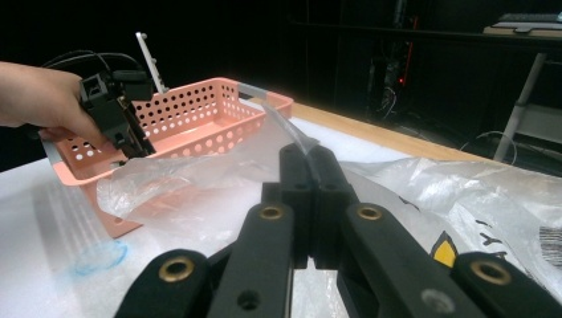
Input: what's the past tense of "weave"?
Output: wove
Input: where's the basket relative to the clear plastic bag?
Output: The basket is next to the bag, on its left side and partly behind it.
Input: From this vantage point, how far off is the spot at pixel (x=369, y=93)? Reply in plain English.
Output: Looks like 178cm.
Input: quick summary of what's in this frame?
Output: Black gripper fingers point at a crinkled clear plastic bag on a white surface, with a hand holding a black device by a pink perforated basket on the left.
Input: What distance separates the spot at pixel (x=491, y=57) from the camera? Reply in plain English.
Output: 140cm or so.
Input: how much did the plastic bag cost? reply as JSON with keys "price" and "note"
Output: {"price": null, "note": "can't tell the price from a photo"}
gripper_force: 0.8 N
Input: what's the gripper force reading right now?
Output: The gripper force reads 0.8 N.
Input: Can you tell how far the spot at pixel (x=481, y=125) is from the camera? Reply in plain English.
Output: About 151cm.
Input: Which one's nearer, the basket @ (x=199, y=100) or the spot at pixel (x=394, y=237)? Reply in plain English.
Output: I'd say the spot at pixel (x=394, y=237).
